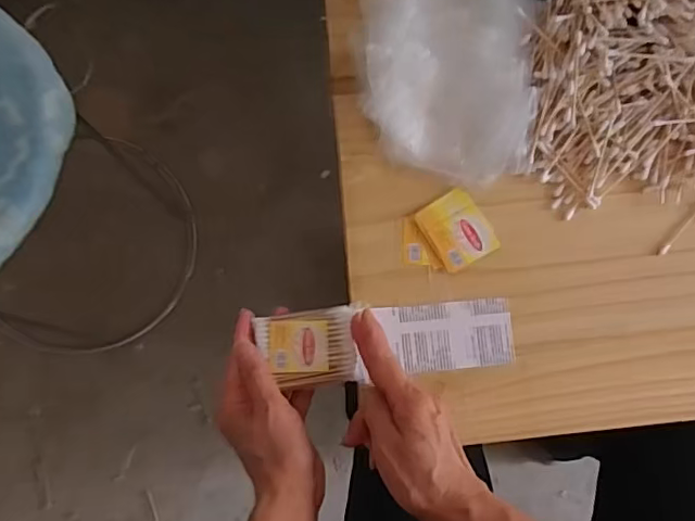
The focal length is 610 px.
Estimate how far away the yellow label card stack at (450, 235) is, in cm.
48.5
